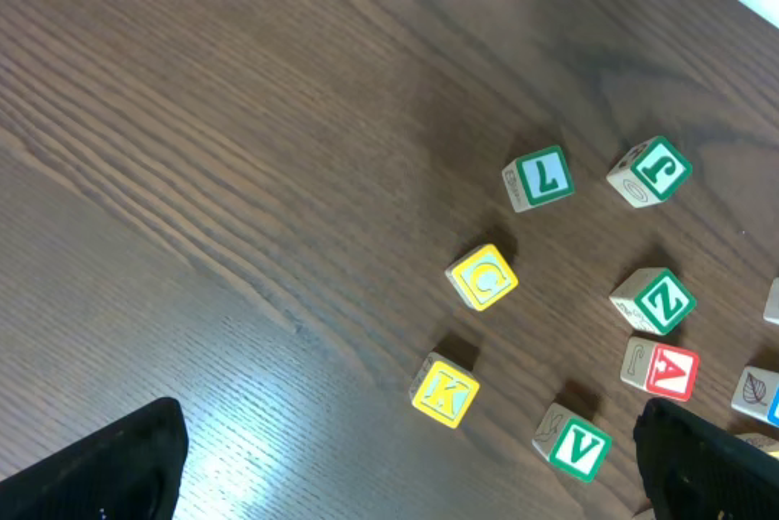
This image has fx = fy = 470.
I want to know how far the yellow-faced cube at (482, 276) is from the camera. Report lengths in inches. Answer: 10.8 inches
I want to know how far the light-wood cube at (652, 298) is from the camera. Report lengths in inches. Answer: 11.1 inches
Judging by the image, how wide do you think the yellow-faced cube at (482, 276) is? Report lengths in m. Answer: 0.032 meters
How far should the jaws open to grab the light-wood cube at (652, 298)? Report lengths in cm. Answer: 3.9 centimeters
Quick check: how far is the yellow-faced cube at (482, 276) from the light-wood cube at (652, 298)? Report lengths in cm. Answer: 10.5 centimeters
